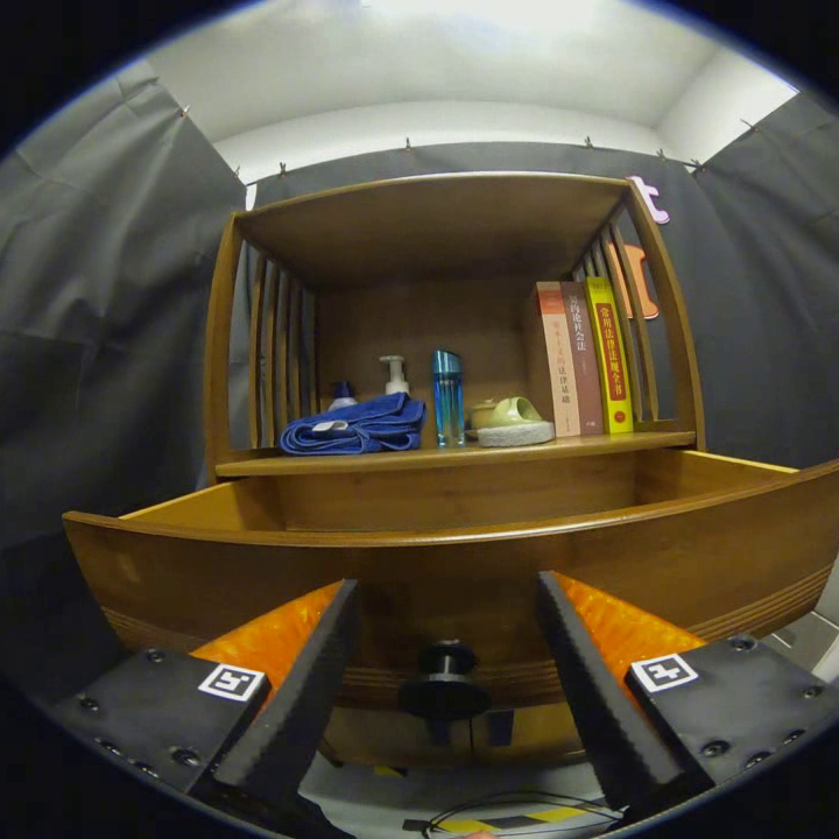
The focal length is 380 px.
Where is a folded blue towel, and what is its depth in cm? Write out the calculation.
Position in the image: (353, 427)
Edge pixels: (282, 431), (423, 419)
Apparent size = √((423 - 282)² + (431 - 419)²) = 142 px
Real size ≈ 20.1 cm
Depth = focal length · real size / apparent size = 380 · 20.1 / 142 = 53.8 cm
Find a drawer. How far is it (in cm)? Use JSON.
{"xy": [459, 548], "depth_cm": 14.8}
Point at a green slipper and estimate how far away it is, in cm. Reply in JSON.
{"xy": [514, 421], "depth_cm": 41.8}
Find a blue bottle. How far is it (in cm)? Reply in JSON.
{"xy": [446, 397], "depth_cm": 69.9}
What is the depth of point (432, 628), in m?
0.149
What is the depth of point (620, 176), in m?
1.094
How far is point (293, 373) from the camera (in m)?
0.654
